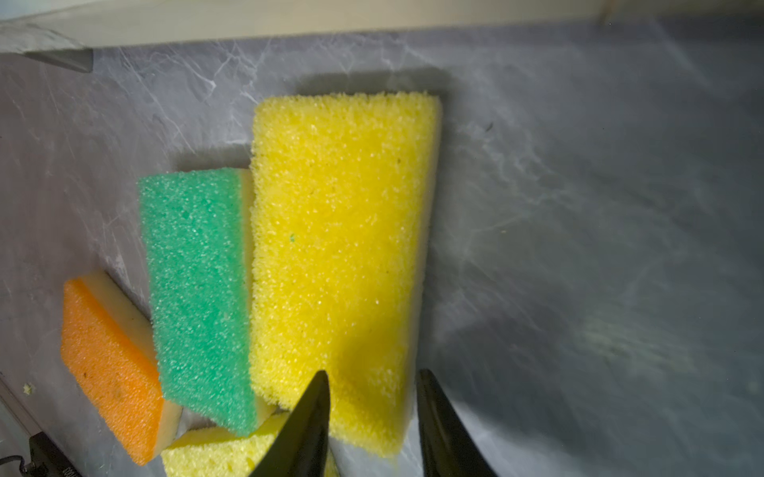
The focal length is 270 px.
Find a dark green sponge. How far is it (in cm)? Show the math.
Location: (194, 206)
Edges: (193, 171), (215, 422)
Apparent size = √((215 - 193)² + (422 - 171)²) = 252 px
Actual size ≈ 11.7 cm
Distance = focal length × actual size / apparent size = 270 × 11.7 / 252 = 12.5 cm
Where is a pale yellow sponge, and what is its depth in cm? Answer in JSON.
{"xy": [208, 452], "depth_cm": 14.8}
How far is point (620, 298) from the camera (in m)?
0.078
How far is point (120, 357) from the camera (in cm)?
16.8
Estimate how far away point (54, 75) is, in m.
0.211
